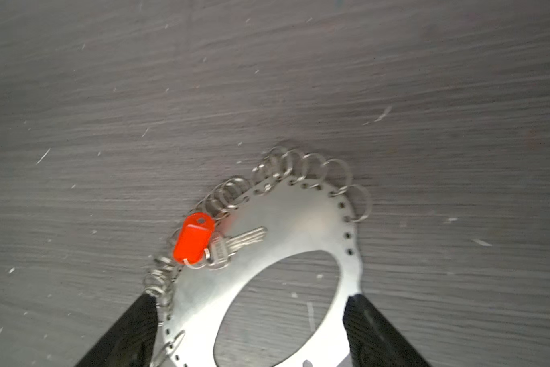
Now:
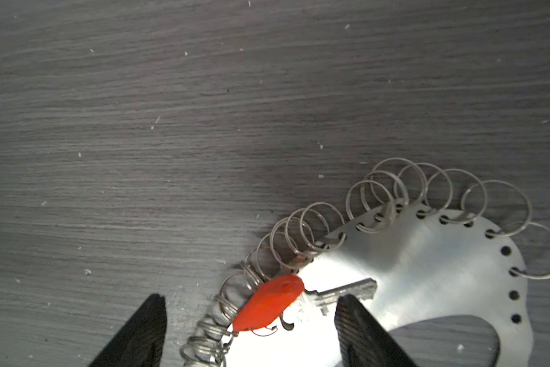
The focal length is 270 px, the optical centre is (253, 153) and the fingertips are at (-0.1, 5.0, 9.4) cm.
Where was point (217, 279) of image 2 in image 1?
[172, 233]
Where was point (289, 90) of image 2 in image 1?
[223, 110]
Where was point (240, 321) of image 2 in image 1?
[176, 253]
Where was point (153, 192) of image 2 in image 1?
[140, 176]
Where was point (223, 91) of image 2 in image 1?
[186, 111]
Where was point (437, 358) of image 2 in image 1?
[305, 285]
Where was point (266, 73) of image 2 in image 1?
[211, 99]
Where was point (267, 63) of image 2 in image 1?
[212, 94]
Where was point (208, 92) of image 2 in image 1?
[177, 112]
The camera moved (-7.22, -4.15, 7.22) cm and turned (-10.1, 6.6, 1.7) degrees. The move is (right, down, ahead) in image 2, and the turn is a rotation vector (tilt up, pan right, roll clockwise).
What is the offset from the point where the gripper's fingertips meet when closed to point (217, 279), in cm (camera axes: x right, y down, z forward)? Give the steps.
Same point in image 1: (172, 233)
Lens distortion: small
Without the rotation = (172, 233) rotated by (10.1, -6.6, -1.7) degrees = (142, 188)
Shift in y = 188 − 279 = -91 px
Pixels from centre = 188 − 153 = 35 px
Depth = (focal length × move down − pixels from centre × move ahead) / shift = (270 × (-4.15) − 35 × 7.22) / (-91) = (-1120.5 − 252.7) / (-91) = -1373.2 / (-91) = 15.1 cm
Right of the camera ≈ -2.0 cm
Down from the camera ≈ 6.6 cm
From the fingertips = (right, down, depth) − fingertips = (-2.0, 6.6, 15.1) − (-0.1, 5.0, 9.4) = (-1.9, 1.6, 5.7) cm
Between the fingers? no
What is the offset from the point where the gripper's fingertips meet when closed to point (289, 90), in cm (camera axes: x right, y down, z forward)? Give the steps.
Same point in image 1: (223, 110)
Lens distortion: small
Without the rotation = (223, 110) rotated by (10.1, -6.6, -1.7) degrees = (187, 59)
Shift in x = 187 − 289 = -102 px
Pixels from centre = 187 − 253 = -66 px
Depth = (focal length × move right − pixels from centre × move ahead) / shift = (270 × (-7.22) − (-66) × 7.22) / (-102) = (-1949.4 − (-476.52)) / (-102) = -1472.88 / (-102) = 14.4 cm
Right of the camera ≈ 1.9 cm
Down from the camera ≈ -3.1 cm
From the fingertips = (right, down, depth) − fingertips = (1.9, -3.1, 14.4) − (-0.1, 5.0, 9.4) = (2.0, -8.1, 5.0) cm
Between the fingers? no
